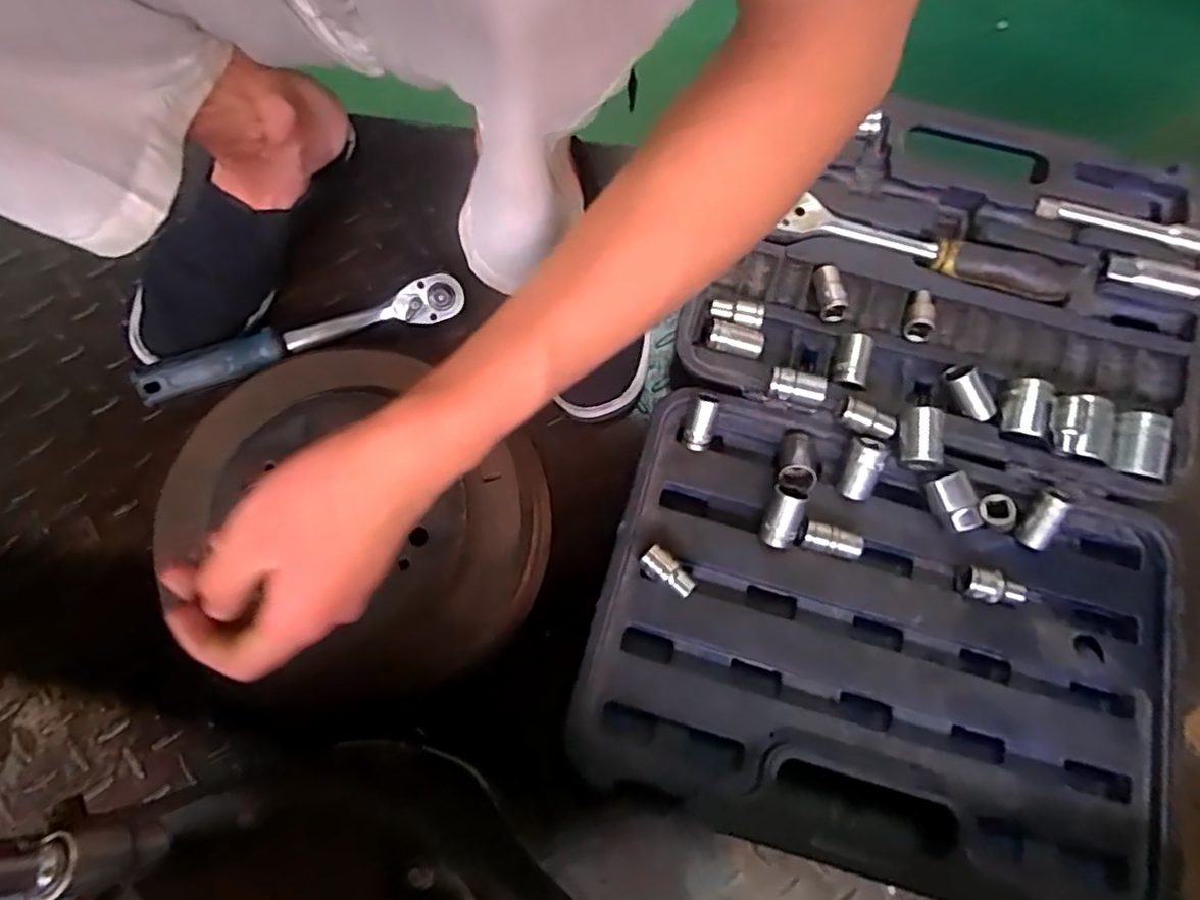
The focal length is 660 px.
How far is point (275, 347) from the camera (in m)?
0.491
